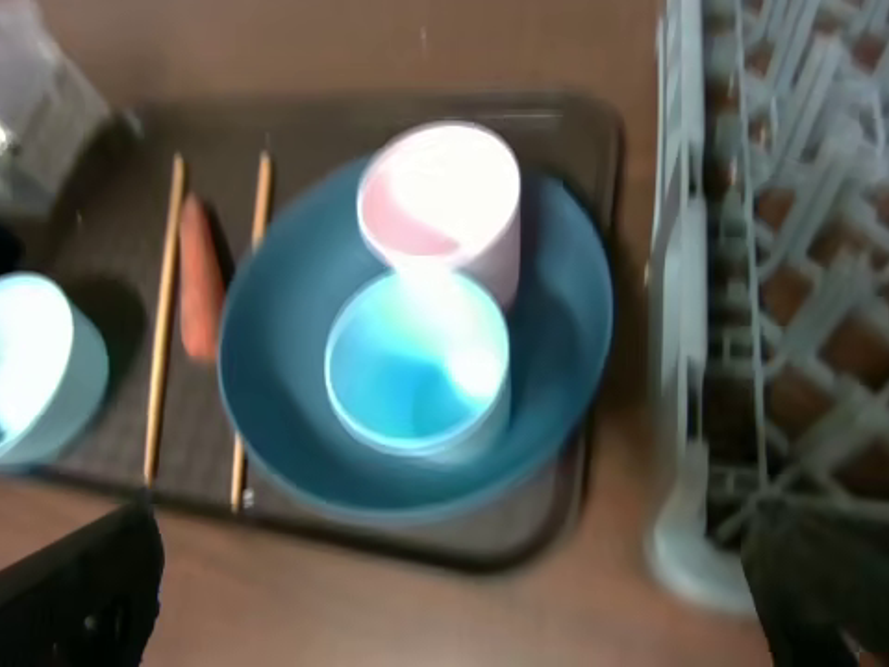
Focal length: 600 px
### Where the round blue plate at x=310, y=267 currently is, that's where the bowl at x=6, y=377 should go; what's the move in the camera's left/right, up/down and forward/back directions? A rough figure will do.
right: 21 cm, up: 7 cm, back: 5 cm

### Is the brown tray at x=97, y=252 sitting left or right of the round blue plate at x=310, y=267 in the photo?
left

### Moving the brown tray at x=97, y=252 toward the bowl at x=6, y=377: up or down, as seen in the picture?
down

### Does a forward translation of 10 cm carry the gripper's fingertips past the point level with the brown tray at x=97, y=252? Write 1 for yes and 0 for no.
0

